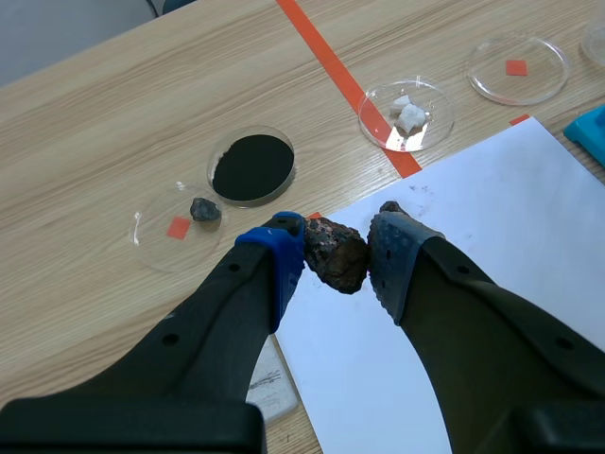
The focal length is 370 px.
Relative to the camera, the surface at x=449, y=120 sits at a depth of 35.7 cm.
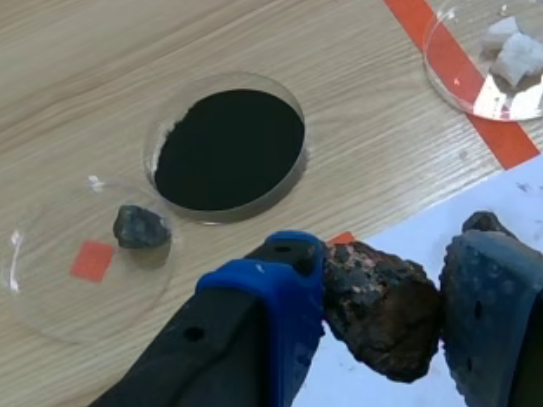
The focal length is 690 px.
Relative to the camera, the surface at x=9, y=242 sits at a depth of 38.0 cm.
